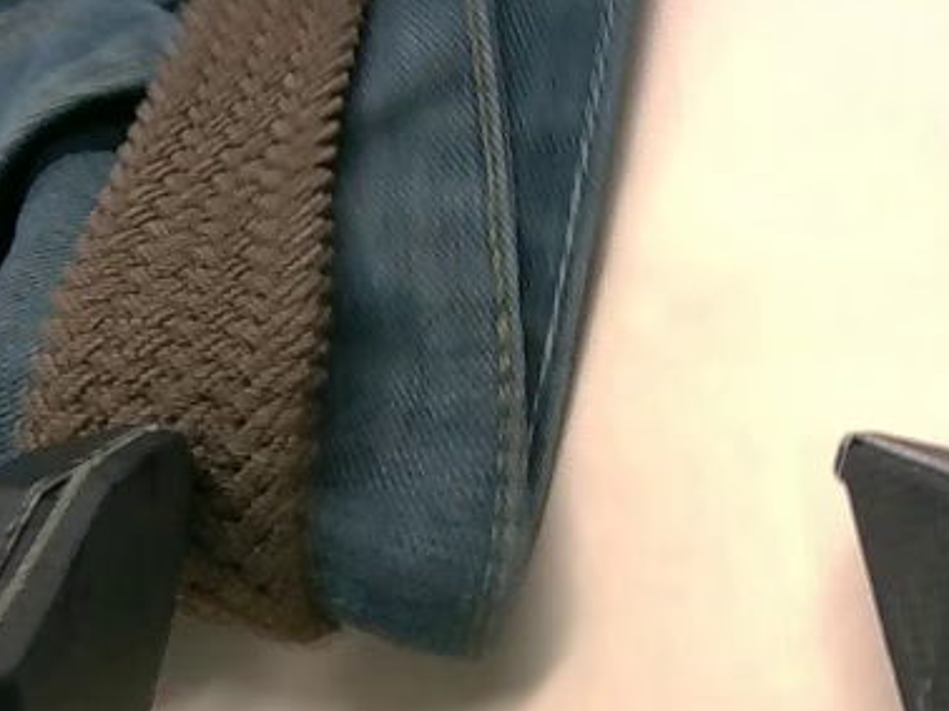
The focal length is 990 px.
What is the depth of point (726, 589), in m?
0.12
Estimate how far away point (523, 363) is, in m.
0.12
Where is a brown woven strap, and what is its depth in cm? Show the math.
Position in the image: (187, 322)
Endpoints: (68, 269), (326, 284)
Apparent size = sqrt((326 - 68)^2 + (284 - 269)^2) = 258 px
Physical size: about 3.0 cm
Depth = focal length * physical size / apparent size = 990 * 3.0 / 258 = 11.5 cm
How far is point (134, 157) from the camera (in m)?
0.12
